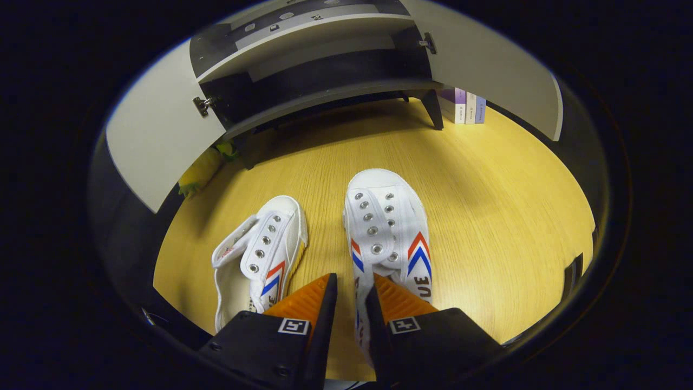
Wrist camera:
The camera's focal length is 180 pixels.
Input: Find the distance between the spot at x=417, y=191 and the camera.
Output: It's 9 inches away.
Input: Give me the depth of the spot at x=386, y=126.
Output: Roughly 15 inches from the viewpoint.
Input: Need depth of the spot at x=480, y=242 from the camera.
Output: Roughly 6 inches.
Input: How far off is the spot at x=353, y=219 from whoever took this picture?
Output: The depth is 6 inches.
Input: Distance of the spot at x=257, y=168 from the lens?
Output: That's 15 inches.
Input: What's the distance from my viewpoint to the spot at x=427, y=76?
Output: Around 10 inches.
